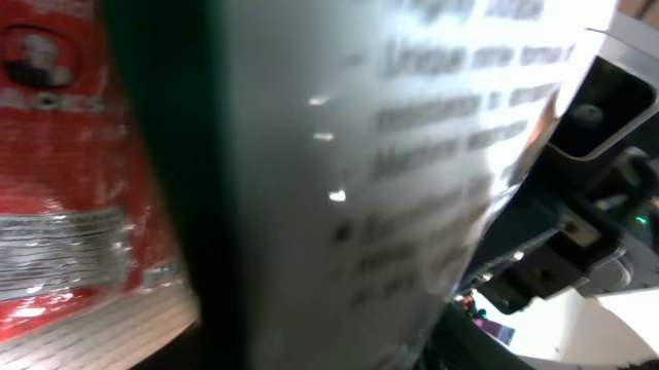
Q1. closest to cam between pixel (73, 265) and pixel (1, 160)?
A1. pixel (1, 160)

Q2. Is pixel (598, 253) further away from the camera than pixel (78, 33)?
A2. Yes.

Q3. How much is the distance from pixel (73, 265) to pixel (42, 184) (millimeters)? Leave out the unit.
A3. 32

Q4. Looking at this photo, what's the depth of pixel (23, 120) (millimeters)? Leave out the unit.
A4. 95

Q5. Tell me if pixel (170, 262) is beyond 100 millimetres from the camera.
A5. Yes.

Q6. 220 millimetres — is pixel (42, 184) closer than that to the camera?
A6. Yes.

